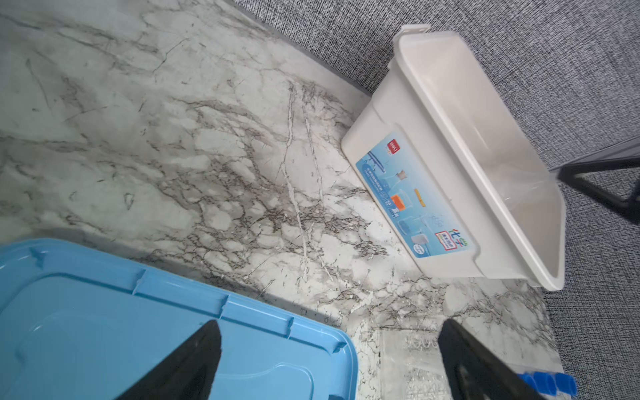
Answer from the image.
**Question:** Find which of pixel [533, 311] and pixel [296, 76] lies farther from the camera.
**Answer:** Pixel [533, 311].

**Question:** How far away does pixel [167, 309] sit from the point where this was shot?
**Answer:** Around 20.3 cm.

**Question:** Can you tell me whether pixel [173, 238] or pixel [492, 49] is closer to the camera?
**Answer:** Pixel [173, 238].

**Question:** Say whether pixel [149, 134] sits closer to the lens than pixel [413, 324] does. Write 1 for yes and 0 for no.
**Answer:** 1

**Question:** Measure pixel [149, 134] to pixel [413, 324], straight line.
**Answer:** Around 42.2 cm.

